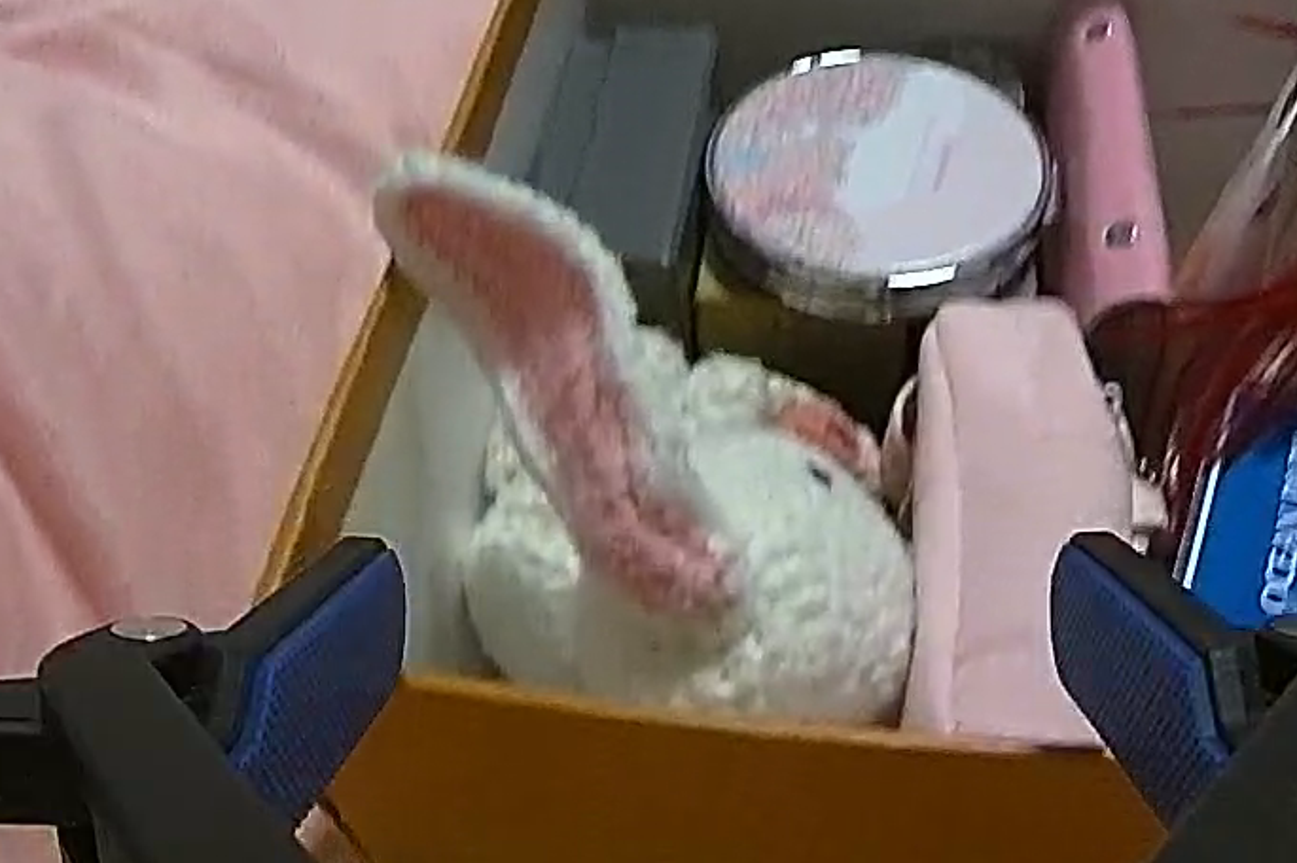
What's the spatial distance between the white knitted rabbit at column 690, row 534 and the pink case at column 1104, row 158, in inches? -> The distance is about 5.4in.
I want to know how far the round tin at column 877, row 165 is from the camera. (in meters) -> Close to 0.287m.
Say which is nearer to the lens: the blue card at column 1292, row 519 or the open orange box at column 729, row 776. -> That's the open orange box.
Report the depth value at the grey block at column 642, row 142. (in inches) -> That's 11.4in.
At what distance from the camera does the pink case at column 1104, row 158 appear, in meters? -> 0.278m, roughly.
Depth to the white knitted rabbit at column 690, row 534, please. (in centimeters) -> The camera is 18.1cm from the white knitted rabbit at column 690, row 534.
